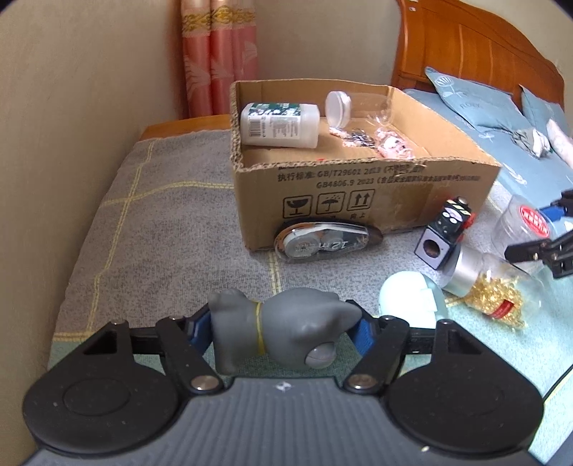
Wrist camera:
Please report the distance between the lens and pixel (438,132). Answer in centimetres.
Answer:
The depth is 27.3 cm.
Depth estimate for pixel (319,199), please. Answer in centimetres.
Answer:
Looks like 18.0 cm.
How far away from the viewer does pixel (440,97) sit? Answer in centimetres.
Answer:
98.5 cm from the camera.
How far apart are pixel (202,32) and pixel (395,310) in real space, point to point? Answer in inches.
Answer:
Best guess: 25.9 in.
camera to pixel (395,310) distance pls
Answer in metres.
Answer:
The camera is 0.157 m from pixel (395,310).
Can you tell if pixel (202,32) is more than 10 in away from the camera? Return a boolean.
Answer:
true
